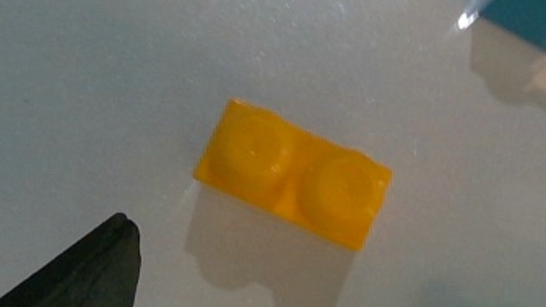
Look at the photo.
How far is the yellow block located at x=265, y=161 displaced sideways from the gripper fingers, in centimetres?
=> My estimate is 3.2 cm to the left.
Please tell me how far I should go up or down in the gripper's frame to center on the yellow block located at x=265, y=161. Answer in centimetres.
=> Move the gripper 4.5 cm down.
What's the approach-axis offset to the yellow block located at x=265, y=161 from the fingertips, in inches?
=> About 3.4 in.
